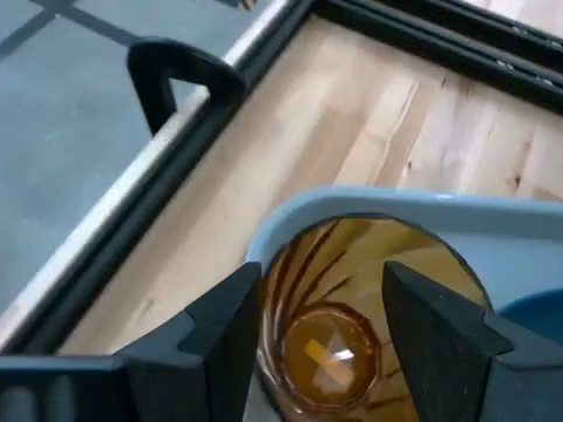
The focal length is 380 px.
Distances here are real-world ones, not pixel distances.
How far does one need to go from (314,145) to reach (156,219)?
0.443ft

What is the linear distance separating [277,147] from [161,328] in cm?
25.2

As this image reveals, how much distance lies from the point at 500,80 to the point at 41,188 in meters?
1.36

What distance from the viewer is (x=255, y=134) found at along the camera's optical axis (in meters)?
0.31

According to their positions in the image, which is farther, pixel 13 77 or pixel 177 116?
pixel 13 77

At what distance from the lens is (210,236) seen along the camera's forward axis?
27.1 cm

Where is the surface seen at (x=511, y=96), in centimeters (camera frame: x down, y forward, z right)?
(-10.6, 34.3, 21.3)

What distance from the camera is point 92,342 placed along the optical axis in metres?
0.24

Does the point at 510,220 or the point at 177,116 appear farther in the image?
the point at 177,116

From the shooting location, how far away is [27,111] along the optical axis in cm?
140.0

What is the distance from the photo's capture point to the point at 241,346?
78 millimetres

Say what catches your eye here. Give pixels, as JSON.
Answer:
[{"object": "cup", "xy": [337, 317]}]

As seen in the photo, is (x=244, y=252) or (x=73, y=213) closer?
(x=244, y=252)

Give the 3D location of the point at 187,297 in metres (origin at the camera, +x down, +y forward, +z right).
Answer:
(0.057, 0.251, -0.062)

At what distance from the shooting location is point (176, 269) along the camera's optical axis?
0.850ft

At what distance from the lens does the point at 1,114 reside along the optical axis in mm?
1393

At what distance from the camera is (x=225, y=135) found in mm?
310

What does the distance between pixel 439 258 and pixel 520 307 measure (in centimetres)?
11.3
